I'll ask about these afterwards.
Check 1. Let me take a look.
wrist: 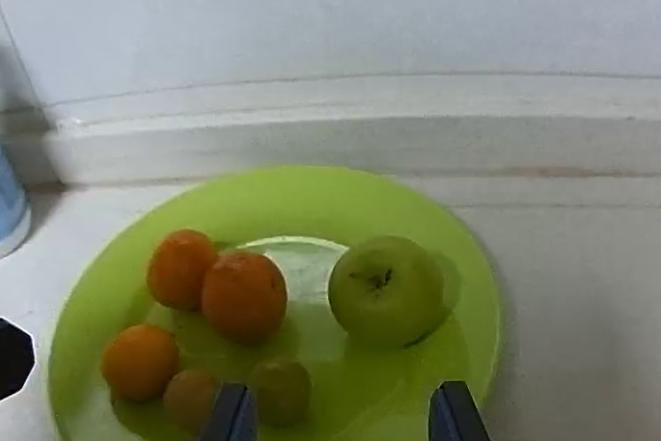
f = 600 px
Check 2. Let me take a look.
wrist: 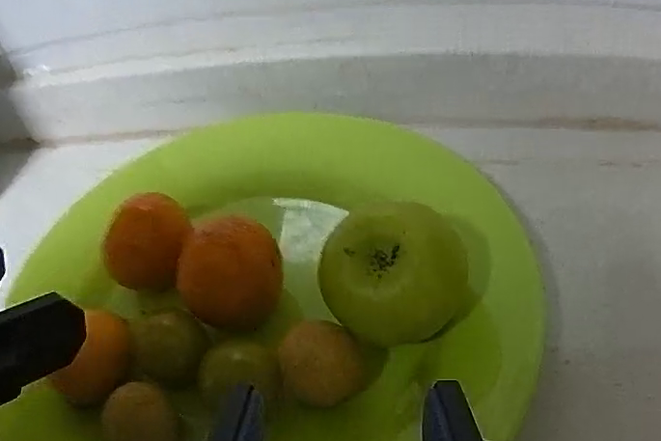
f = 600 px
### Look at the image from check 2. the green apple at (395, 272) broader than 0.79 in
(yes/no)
yes

